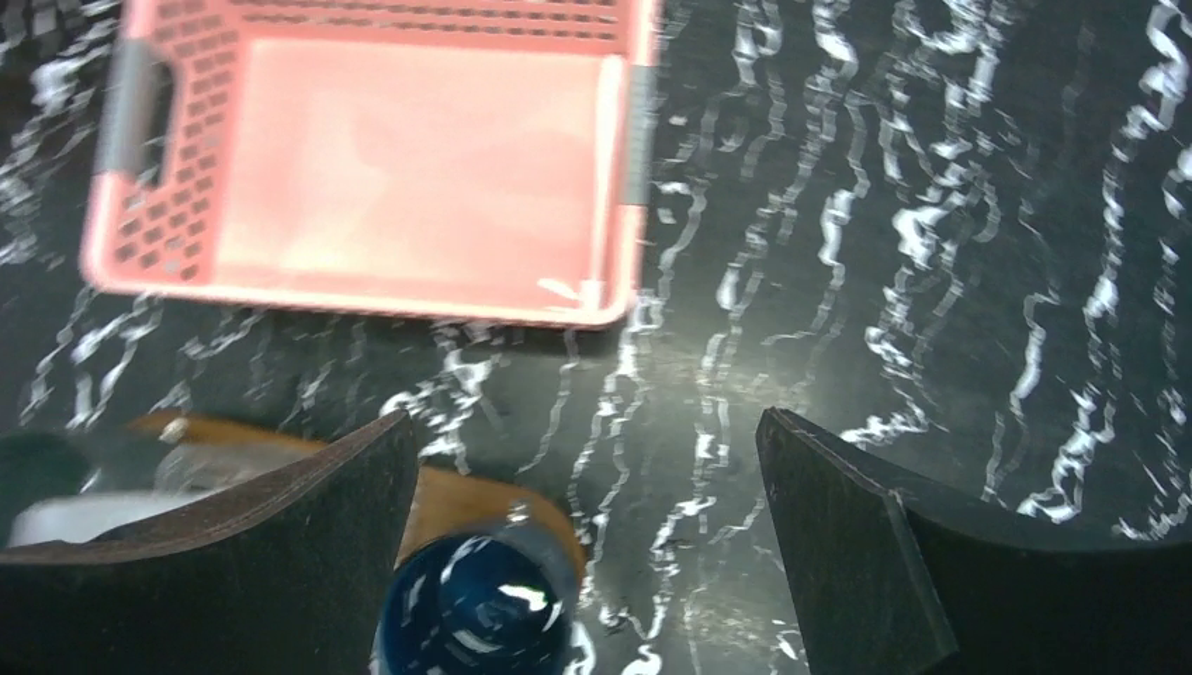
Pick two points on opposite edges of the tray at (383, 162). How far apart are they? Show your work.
Actual size ≈ 30.1 cm
Opposite edges: (99, 136), (647, 165)
Size in the image = sqrt((647 - 99)^2 + (165 - 136)^2) = 549 px
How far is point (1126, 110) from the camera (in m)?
0.41
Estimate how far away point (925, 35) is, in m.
0.42
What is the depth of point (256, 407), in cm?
39.6
